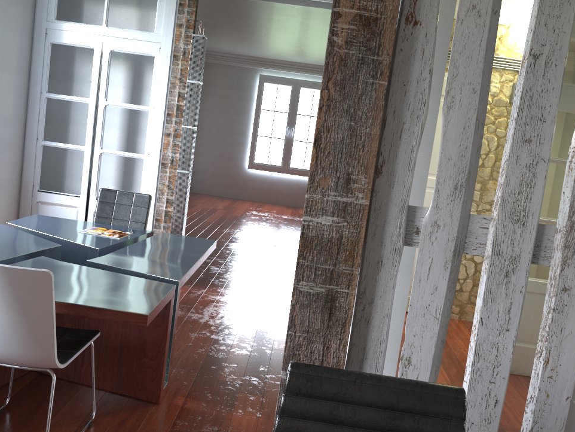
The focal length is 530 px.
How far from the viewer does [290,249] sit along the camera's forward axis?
7181 millimetres

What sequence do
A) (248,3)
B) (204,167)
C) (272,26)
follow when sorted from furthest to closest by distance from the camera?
(204,167) > (272,26) > (248,3)

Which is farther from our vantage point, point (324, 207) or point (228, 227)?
point (228, 227)

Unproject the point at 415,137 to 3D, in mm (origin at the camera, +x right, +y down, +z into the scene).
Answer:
(358, -221, 1477)

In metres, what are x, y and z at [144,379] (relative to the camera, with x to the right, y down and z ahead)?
(-0.78, 0.89, 2.94)

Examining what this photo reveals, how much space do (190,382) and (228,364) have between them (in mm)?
359

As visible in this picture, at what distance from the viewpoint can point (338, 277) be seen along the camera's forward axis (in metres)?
1.51

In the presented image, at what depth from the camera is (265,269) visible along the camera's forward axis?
600 centimetres

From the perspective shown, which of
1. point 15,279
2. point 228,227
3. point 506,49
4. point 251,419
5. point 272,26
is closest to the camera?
point 15,279

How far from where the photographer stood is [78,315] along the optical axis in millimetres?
2436

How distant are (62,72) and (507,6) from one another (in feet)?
13.7

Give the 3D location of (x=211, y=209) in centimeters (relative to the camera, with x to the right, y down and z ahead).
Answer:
(-138, -13, 960)

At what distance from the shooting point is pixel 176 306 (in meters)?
2.99

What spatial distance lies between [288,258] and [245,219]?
8.04ft

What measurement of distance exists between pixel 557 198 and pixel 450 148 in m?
5.87

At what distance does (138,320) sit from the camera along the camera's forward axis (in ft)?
7.96

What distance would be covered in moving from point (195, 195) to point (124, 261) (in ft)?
25.8

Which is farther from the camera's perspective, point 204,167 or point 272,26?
point 204,167

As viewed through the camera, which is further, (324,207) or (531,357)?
(531,357)

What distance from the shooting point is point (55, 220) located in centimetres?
403

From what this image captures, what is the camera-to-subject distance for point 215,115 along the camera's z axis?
11147 millimetres

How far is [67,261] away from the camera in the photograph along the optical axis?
11.6 feet

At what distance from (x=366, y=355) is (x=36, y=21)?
4.43 m
